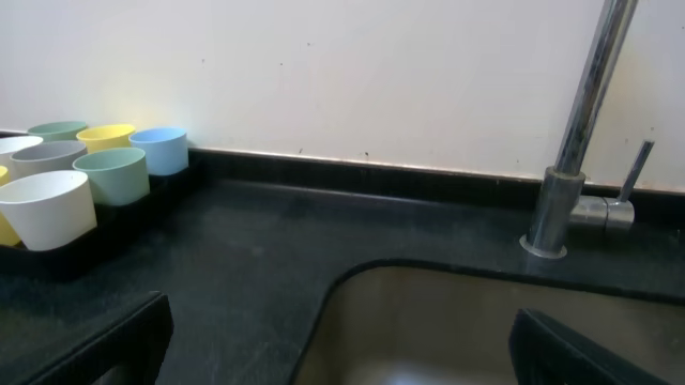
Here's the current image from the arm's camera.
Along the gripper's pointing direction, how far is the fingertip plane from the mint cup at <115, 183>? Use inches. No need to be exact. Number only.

11

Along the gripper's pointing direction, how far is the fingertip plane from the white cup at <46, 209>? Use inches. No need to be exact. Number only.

8

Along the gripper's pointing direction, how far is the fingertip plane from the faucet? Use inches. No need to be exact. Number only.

9

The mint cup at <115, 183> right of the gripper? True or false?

false

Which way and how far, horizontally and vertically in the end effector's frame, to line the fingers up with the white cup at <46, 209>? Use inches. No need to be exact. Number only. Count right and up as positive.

(-11, -4)

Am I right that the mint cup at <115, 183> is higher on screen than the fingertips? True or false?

true

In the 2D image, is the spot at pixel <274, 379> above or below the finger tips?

below

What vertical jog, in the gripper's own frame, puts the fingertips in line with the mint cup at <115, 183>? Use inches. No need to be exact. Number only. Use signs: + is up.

-4

